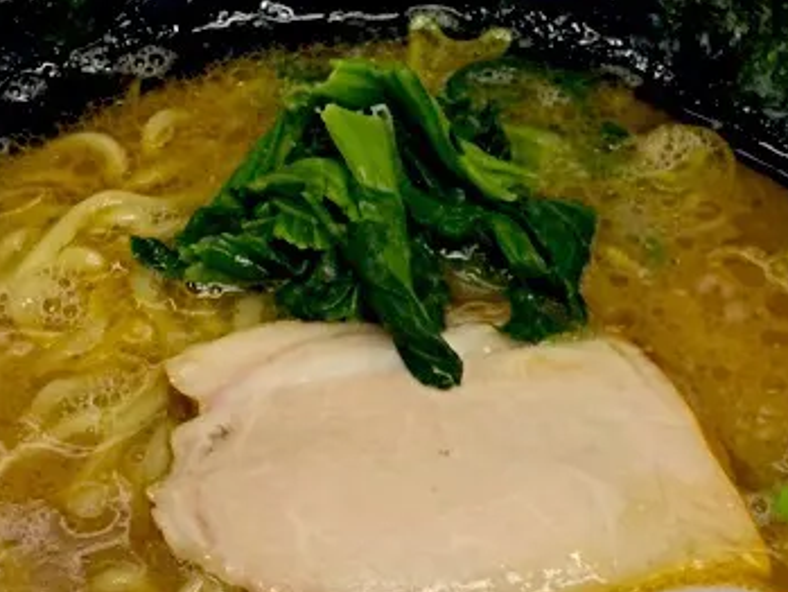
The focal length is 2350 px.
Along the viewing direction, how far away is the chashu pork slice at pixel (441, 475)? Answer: About 35.4 centimeters.
